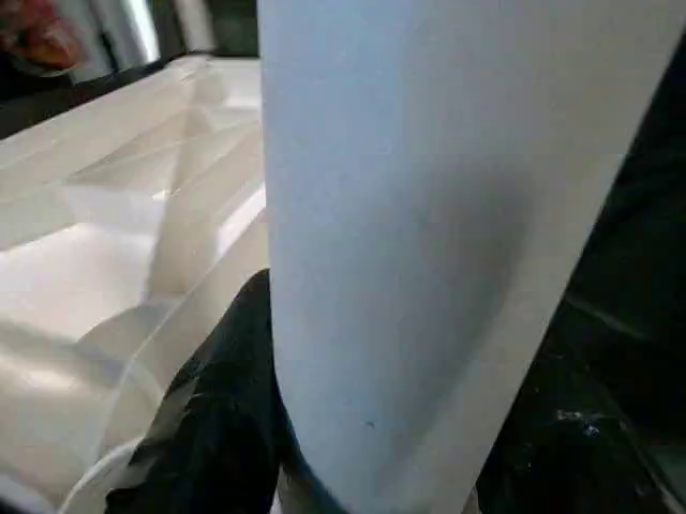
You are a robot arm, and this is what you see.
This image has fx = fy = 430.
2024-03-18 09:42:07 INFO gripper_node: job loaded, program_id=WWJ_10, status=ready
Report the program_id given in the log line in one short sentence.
The program_id is WWJ_10.
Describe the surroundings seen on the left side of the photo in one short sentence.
A cream-coloured, glossy plastic tray or container with moulded compartments fills most of the left side.
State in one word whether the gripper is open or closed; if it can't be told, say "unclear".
Unclear
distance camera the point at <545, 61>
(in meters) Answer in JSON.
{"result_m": 0.041}
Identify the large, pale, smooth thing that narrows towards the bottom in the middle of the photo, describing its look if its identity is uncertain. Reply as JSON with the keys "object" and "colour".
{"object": "smooth tapered object with a rounded lower edge, identity uncertain", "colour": "white to pale grey"}
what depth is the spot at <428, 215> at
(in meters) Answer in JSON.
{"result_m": 0.047}
